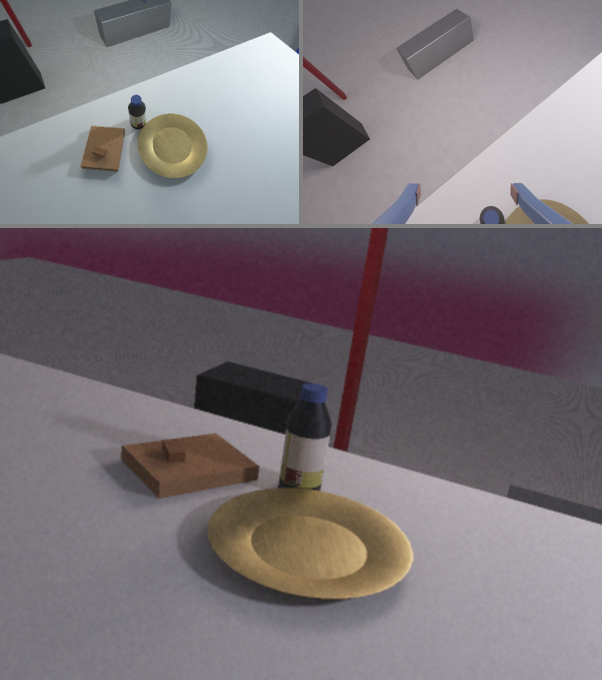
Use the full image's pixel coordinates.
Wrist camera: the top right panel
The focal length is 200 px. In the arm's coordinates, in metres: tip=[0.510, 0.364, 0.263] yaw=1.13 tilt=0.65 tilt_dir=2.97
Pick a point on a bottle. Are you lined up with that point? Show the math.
Bottle: at (491, 216)
Spot straight below the gripper: (486, 213)
Offset right in the image ≈ 0.010 m
Offset up in the image ≈ -0.005 m
Image right, in the arm's axes = (cos(yaw), sin(yaw)) = (cos(1.13), sin(1.13)) = (0.427, 0.904)
Image up, in the arm's axes = (-sin(yaw), cos(yaw)) = (-0.904, 0.427)
Move = offset right × image right + offset up × image up = 0.010 × (0.427, 0.904) + (-0.005) × (-0.904, 0.427) = (0.009, 0.007) m
Goal = tip + move = (0.510, 0.364) + (0.009, 0.007) = (0.519, 0.371) m
Length of the move = √(0.009² + 0.007²) = 0.011 m
Lined up (within 0.02 m)? 0.011 < 0.02, so yes
